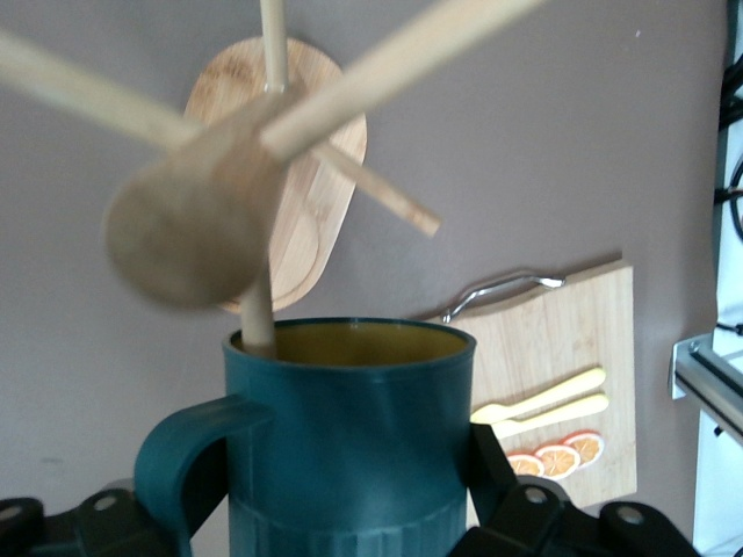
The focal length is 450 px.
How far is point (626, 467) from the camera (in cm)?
52.7
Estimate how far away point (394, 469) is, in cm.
11.3
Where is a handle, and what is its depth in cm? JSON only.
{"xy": [181, 458], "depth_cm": 9.9}
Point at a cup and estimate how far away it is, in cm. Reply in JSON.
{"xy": [344, 429], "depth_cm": 10.8}
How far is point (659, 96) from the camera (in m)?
0.35
